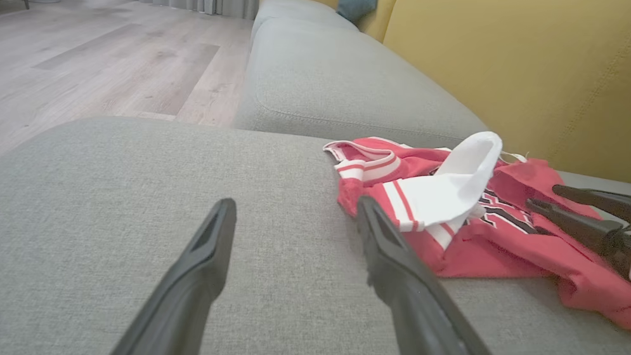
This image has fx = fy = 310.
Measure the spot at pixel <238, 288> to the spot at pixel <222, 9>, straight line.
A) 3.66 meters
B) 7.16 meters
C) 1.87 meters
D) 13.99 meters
A) 3.66 meters
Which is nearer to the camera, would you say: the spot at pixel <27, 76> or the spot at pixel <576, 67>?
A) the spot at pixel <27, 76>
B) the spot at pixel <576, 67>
B) the spot at pixel <576, 67>
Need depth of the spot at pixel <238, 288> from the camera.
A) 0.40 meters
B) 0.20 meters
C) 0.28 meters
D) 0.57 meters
B) 0.20 meters
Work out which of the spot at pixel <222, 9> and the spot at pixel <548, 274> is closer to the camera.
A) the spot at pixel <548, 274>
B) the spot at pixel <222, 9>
A) the spot at pixel <548, 274>
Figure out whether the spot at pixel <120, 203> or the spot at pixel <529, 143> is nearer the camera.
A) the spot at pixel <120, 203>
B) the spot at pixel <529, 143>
A) the spot at pixel <120, 203>
